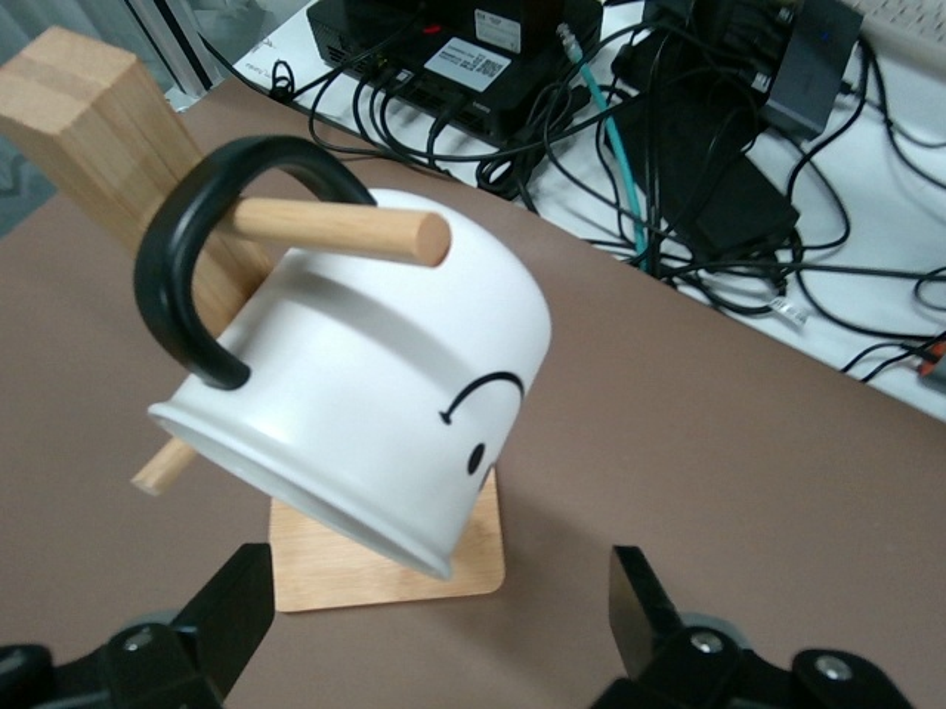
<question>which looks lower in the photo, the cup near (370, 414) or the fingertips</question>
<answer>The fingertips.</answer>
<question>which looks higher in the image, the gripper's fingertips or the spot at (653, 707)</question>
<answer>The gripper's fingertips.</answer>
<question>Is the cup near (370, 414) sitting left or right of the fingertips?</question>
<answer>Left.</answer>
